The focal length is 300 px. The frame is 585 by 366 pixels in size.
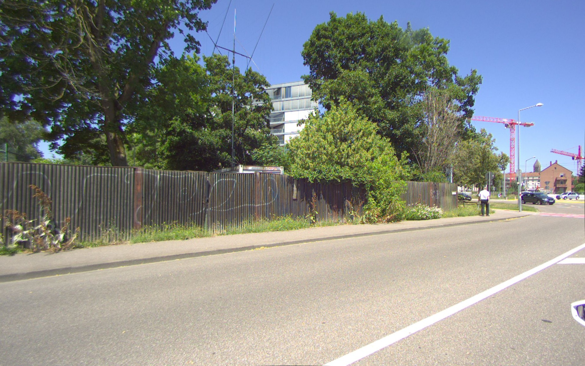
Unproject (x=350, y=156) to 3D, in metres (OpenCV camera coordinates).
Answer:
(2.97, -1.47, 15.94)

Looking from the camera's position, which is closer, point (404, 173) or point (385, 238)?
point (385, 238)

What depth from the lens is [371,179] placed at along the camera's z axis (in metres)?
14.8

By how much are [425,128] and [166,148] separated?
21727 millimetres

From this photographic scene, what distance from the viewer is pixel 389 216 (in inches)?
598

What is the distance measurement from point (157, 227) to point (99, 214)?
1.52 m

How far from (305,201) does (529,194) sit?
40.3m

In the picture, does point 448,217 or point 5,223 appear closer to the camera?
point 5,223

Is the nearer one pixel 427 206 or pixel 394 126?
pixel 427 206

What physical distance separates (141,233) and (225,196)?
2.86m

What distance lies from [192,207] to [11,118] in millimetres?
11658

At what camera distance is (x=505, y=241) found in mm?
8951

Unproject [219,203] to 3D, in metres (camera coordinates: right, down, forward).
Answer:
(-2.54, 0.60, 10.20)

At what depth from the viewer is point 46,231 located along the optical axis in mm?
7394

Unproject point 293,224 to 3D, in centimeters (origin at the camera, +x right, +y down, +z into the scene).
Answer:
(-3, 145, 1139)

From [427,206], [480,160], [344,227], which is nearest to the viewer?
[344,227]

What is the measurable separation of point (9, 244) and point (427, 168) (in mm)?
20923

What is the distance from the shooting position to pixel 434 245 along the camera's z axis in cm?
829

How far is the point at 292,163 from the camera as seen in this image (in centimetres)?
1821

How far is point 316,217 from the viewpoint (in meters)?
12.9

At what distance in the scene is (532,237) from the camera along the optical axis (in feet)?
32.2

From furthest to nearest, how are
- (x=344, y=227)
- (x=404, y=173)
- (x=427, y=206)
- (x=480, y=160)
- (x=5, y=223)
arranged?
(x=480, y=160) → (x=404, y=173) → (x=427, y=206) → (x=344, y=227) → (x=5, y=223)

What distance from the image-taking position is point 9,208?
23.3ft
